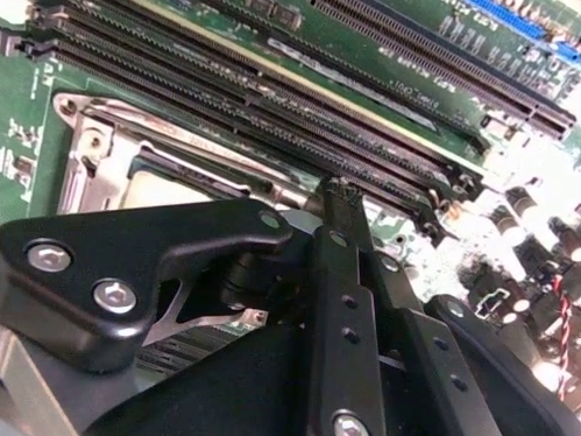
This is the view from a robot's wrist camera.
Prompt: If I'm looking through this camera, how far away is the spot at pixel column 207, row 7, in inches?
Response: approx. 5.1 inches

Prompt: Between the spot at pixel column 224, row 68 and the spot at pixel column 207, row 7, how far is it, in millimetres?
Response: approx. 19 millimetres

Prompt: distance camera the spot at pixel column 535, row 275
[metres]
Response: approx. 0.166 metres

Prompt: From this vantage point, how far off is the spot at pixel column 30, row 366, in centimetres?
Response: approx. 6.7 centimetres

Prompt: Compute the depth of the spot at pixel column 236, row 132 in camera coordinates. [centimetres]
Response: approx. 15.2 centimetres

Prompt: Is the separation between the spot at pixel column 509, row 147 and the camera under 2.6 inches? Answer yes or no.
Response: no

